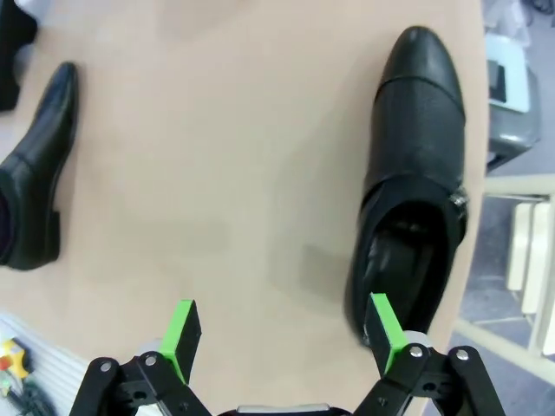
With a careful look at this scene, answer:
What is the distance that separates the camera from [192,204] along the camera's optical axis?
0.309m

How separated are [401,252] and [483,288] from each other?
1.124 m

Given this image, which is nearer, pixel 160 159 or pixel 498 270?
pixel 160 159

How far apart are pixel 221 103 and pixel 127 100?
122 millimetres

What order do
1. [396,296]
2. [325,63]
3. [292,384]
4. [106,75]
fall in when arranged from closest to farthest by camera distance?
[396,296] < [325,63] < [292,384] < [106,75]

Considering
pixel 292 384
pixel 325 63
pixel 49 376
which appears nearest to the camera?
pixel 325 63

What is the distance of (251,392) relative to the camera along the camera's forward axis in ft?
1.012

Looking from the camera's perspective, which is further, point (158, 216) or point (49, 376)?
point (49, 376)

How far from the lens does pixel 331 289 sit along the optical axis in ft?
0.936

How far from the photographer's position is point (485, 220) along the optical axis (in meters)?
1.045

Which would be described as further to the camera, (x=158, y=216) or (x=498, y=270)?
(x=498, y=270)

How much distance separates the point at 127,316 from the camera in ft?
1.104

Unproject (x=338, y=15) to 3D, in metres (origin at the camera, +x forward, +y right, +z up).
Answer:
(0.267, 0.061, 0.199)

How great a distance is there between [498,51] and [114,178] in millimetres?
899

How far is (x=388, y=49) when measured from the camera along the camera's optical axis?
0.260 metres

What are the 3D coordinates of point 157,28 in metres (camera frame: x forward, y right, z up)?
(0.308, -0.142, 0.221)

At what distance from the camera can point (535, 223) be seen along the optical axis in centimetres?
64.0

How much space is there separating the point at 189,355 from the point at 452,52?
1.070 ft

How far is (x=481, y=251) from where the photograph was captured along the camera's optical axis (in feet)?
3.452

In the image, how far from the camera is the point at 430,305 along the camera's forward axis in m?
0.206

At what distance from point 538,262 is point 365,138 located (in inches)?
29.52

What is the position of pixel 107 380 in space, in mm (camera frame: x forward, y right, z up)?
(78, -53, -51)

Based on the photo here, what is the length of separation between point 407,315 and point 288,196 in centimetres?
14.8
